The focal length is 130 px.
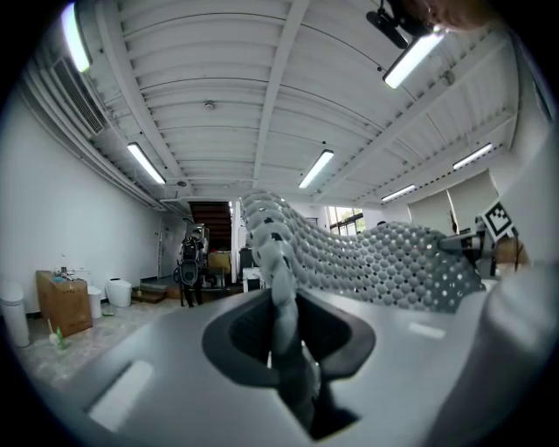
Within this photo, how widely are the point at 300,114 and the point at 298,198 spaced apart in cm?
251.8

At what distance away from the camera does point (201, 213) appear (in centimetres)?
368.7

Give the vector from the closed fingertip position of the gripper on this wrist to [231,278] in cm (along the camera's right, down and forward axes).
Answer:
(-135.4, 141.9, 301.7)

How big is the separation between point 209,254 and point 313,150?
321.6 centimetres

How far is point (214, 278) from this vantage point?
116.12 inches

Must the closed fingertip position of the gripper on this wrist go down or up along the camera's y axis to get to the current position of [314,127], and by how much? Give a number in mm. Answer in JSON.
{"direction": "up", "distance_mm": 1450}

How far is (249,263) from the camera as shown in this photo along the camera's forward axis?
126.12 inches

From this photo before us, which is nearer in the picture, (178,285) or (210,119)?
(210,119)

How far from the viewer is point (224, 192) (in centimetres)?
324.2

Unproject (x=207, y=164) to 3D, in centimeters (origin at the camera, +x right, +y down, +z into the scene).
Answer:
(-148.5, -111.9, 226.5)

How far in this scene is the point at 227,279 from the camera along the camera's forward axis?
10.187 feet

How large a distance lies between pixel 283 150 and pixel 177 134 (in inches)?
68.55

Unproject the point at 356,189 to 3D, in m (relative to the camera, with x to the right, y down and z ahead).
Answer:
(2.279, -0.977, 3.713)

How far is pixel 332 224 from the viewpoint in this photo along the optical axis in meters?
5.460

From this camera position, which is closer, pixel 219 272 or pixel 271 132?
pixel 271 132

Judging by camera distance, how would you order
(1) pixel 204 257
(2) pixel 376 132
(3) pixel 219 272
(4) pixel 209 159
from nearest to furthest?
(2) pixel 376 132
(4) pixel 209 159
(3) pixel 219 272
(1) pixel 204 257

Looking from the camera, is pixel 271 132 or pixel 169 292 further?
pixel 169 292

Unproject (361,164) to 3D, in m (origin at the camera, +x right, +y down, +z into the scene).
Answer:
(1.509, -1.102, 2.217)

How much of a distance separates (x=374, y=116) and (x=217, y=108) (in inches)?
85.20

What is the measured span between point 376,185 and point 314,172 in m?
2.516

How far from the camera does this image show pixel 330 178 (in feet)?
10.182

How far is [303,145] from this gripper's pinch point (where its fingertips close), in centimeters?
239.6

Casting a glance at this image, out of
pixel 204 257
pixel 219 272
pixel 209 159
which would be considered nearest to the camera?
pixel 209 159

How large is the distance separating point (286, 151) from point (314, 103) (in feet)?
3.175

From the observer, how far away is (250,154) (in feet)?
7.143

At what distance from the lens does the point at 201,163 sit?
2216 millimetres

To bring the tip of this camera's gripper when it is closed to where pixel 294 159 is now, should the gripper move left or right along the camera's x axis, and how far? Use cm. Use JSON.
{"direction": "right", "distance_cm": 21.9}
